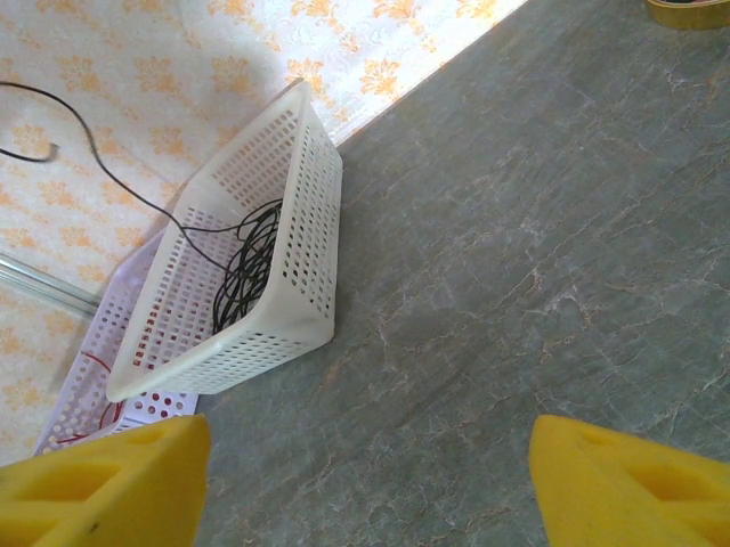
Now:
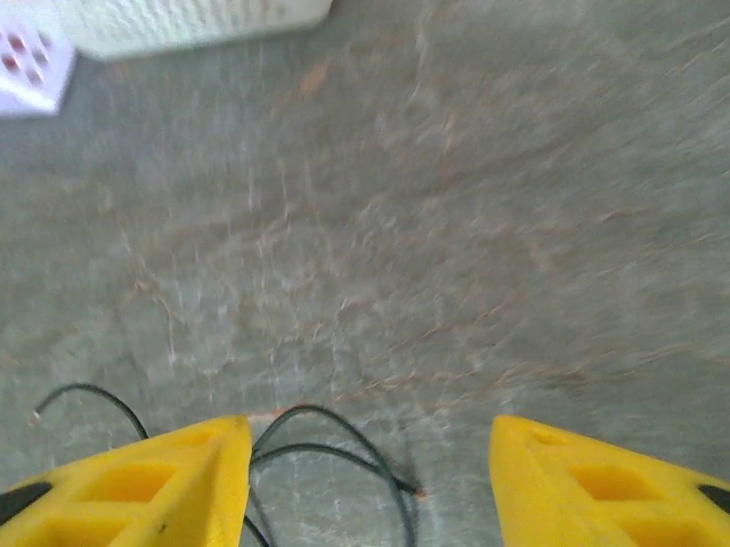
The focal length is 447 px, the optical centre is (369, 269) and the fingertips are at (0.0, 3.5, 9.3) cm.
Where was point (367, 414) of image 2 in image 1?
out of view
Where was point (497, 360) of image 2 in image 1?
[462, 516]
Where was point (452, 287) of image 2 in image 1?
[428, 476]
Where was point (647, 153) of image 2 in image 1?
[502, 364]
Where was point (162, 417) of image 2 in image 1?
out of view
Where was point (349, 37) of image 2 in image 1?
[346, 344]
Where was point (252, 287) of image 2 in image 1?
[317, 518]
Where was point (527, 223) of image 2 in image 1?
[456, 424]
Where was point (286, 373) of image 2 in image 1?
out of view
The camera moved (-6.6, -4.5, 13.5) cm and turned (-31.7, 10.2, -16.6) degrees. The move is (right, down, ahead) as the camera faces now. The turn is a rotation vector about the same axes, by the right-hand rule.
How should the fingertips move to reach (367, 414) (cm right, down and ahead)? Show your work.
Same point in image 1: out of view, so can't triangulate
Depth: about 18.6 cm
Right of the camera = (x - centre x) * depth / focal length = (367 - 369) * 18.6 / 447 = -0.1 cm
Down from the camera = (y - centre y) * depth / focal length = (414 - 269) * 18.6 / 447 = 6.0 cm
Offset = (right, down, depth) - fingertips = (-0.1, 6.0, 18.6) - (0.0, 3.5, 9.3) = (-0.1, 2.5, 9.3) cm
If I closed now, would that point be between the fingertips? no
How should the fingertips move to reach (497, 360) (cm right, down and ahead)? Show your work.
Same point in image 1: (462, 516)
Lens distortion: small
Corrected for the turn = (462, 516) rotated by (31.7, -10.2, 16.6) degrees = (343, 252)
Shift in x = 343 - 497 = -154 px
Pixels from centre = 343 - 369 = -26 px
Depth = (focal length * move right - pixels from centre * move ahead) / shift = (447 * (-6.6) - (-26) * 13.5) / (-154) = (-2950.2 - (-351)) / (-154) = -2599.2 / (-154) = 16.9 cm
Right of the camera = (x - centre x) * depth / focal length = (497 - 369) * 16.9 / 447 = 4.8 cm
Down from the camera = (y - centre y) * depth / focal length = (360 - 269) * 16.9 / 447 = 3.4 cm
Offset = (right, down, depth) - fingertips = (4.8, 3.4, 16.9) - (0.0, 3.5, 9.3) = (4.8, -0.1, 7.6) cm
If I closed now, would that point be between the fingertips? no
